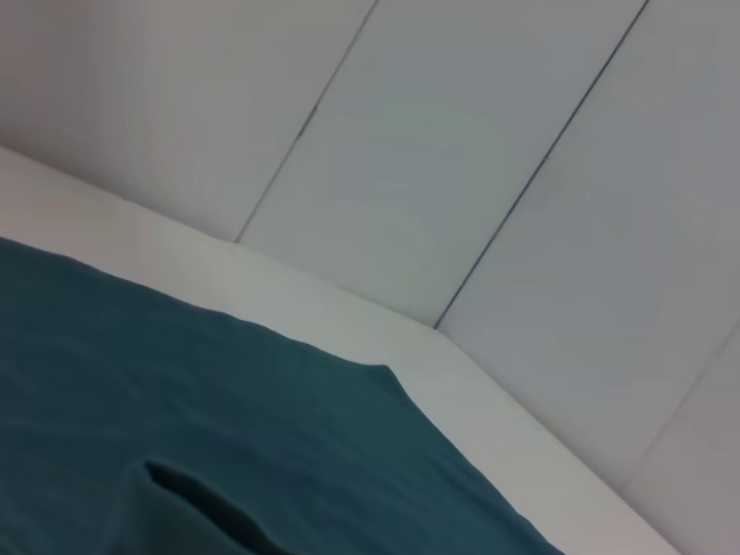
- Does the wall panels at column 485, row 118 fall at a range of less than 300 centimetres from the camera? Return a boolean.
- true
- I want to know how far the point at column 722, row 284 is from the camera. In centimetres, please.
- About 97 centimetres.
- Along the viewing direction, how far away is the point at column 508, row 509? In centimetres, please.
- Roughly 66 centimetres from the viewpoint.
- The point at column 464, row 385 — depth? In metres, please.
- The point at column 464, row 385 sits about 1.01 metres away.
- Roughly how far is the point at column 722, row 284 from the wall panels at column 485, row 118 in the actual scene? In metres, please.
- Somewhere around 0.38 metres.
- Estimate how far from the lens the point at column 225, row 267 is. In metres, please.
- Depth: 0.89 metres.
